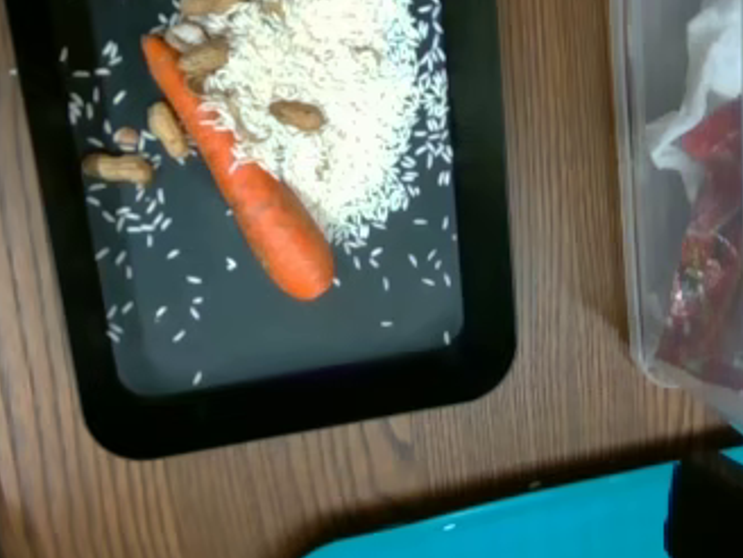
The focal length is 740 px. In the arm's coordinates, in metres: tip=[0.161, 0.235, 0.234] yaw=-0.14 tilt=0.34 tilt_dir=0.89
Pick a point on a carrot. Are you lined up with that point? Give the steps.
Carrot: pixel (282, 230)
Spot straight below the gripper: (222, 207)
Error right in the picture ≈ 0.024 m
Error up in the picture ≈ -0.007 m
Picture right, in the arm's axes = (cos(yaw), sin(yaw)) = (cos(-0.14), sin(-0.14)) = (0.990, -0.140)
Picture up, in the arm's axes = (-sin(yaw), cos(yaw)) = (0.140, 0.990)
Move = error right * picture right + error up * picture up = 0.024 * (0.990, -0.140) + (-0.007) * (0.140, 0.990) = (0.023, -0.010) m
Goal = tip + move = (0.161, 0.235) + (0.023, -0.010) = (0.184, 0.225) m
Length of the move = sqrt(0.023^2 + (-0.010)^2) = 0.025 m
Lined up (within 0.02 m)? 0.025 >= 0.02, so no
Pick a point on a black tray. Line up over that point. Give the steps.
Black tray: pixel (397, 348)
Spot straight below the gripper: (222, 207)
Error right in the picture ≈ 0.084 m
Error up in the picture ≈ -0.070 m
Picture right, in the arm's axes = (cos(yaw), sin(yaw)) = (cos(-0.14), sin(-0.14)) = (0.990, -0.140)
Picture up, in the arm's axes = (-sin(yaw), cos(yaw)) = (0.140, 0.990)
Move = error right * picture right + error up * picture up = 0.084 * (0.990, -0.140) + (-0.070) * (0.140, 0.990) = (0.073, -0.081) m
Goal = tip + move = (0.161, 0.235) + (0.073, -0.081) = (0.234, 0.154) m
Length of the move = sqrt(0.073^2 + (-0.081)^2) = 0.109 m
Lined up before the move (within 0.02 m)? 0.109 >= 0.02, so no
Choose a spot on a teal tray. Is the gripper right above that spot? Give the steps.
Teal tray: pixel (549, 556)
Spot straight below the gripper: (222, 207)
Error right in the picture ≈ 0.172 m
Error up in the picture ≈ -0.192 m
Picture right, in the arm's axes = (cos(yaw), sin(yaw)) = (cos(-0.14), sin(-0.14)) = (0.990, -0.140)
Picture up, in the arm's axes = (-sin(yaw), cos(yaw)) = (0.140, 0.990)
Move = error right * picture right + error up * picture up = 0.172 * (0.990, -0.140) + (-0.192) * (0.140, 0.990) = (0.143, -0.214) m
Goal = tip + move = (0.161, 0.235) + (0.143, -0.214) = (0.304, 0.021) m
Length of the move = sqrt(0.143^2 + (-0.214)^2) = 0.257 m
Lined up (within 0.02 m)? 0.257 >= 0.02, so no
